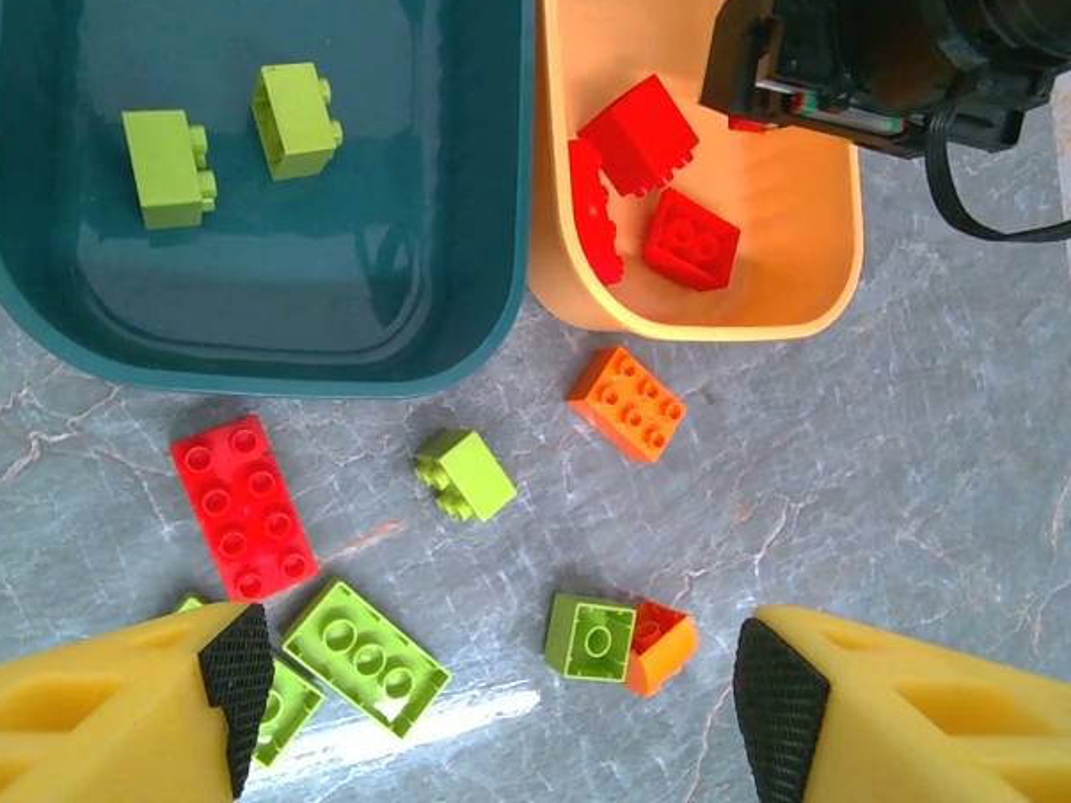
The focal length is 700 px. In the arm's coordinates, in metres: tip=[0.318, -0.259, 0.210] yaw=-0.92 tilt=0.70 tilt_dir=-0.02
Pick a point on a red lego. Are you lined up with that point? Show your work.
Red lego: at (228, 466)
Where the gripper would land if lowered vertically: (279, 510)
Gap right in the image ≈ -0.018 m
Gap up in the image ≈ 0.016 m
Image right, in the arm's axes = (cos(yaw), sin(yaw)) = (cos(-0.92), sin(-0.92)) = (0.606, -0.796)
Image up, in the arm's axes = (-sin(yaw), cos(yaw)) = (0.796, 0.606)
Move = gap right · image right + gap up · image up = -0.018 · (0.606, -0.796) + 0.016 · (0.796, 0.606) = (0.002, 0.024) m
New position = tip + move = (0.318, -0.259) + (0.002, 0.024) = (0.320, -0.235) m
Distance to move = √(0.002² + 0.024²) = 0.024 m
Lined up (within 0.02 m)? 0.024 ≥ 0.02, so no
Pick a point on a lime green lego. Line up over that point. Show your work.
Lime green lego: at (343, 642)
Where the gripper would land if lowered vertically: (279, 510)
Gap right in the image ≈ 0.026 m
Gap up in the image ≈ -0.054 m
Image right, in the arm's axes = (cos(yaw), sin(yaw)) = (cos(-0.92), sin(-0.92)) = (0.606, -0.796)
Image up, in the arm's axes = (-sin(yaw), cos(yaw)) = (0.796, 0.606)
Move = gap right · image right + gap up · image up = 0.026 · (0.606, -0.796) + (-0.054) · (0.796, 0.606) = (-0.027, -0.053) m
New position = tip + move = (0.318, -0.259) + (-0.027, -0.053) = (0.291, -0.312) m
Distance to move = √((-0.027)² + (-0.053)²) = 0.059 m
Lined up before the move (within 0.02 m)? 0.059 ≥ 0.02, so no
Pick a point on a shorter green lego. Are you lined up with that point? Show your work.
Shorter green lego: at (592, 629)
Where the gripper would land if lowered vertically: (279, 510)
Gap right in the image ≈ 0.131 m
Gap up in the image ≈ -0.058 m
Image right, in the arm's axes = (cos(yaw), sin(yaw)) = (cos(-0.92), sin(-0.92)) = (0.606, -0.796)
Image up, in the arm's axes = (-sin(yaw), cos(yaw)) = (0.796, 0.606)
Move = gap right · image right + gap up · image up = 0.131 · (0.606, -0.796) + (-0.058) · (0.796, 0.606) = (0.033, -0.139) m
New position = tip + move = (0.318, -0.259) + (0.033, -0.139) = (0.351, -0.398) m
Distance to move = √(0.033² + (-0.139)²) = 0.143 m
Lined up (within 0.02 m)? 0.143 ≥ 0.02, so no
